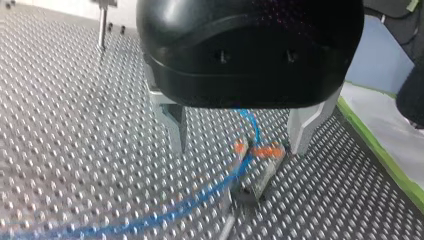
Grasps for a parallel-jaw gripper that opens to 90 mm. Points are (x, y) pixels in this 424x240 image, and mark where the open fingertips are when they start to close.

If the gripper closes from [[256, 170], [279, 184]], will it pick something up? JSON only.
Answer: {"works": true}

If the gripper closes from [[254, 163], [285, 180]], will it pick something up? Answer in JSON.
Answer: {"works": true}

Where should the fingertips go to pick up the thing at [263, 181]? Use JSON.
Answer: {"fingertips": [[257, 171], [277, 183]]}

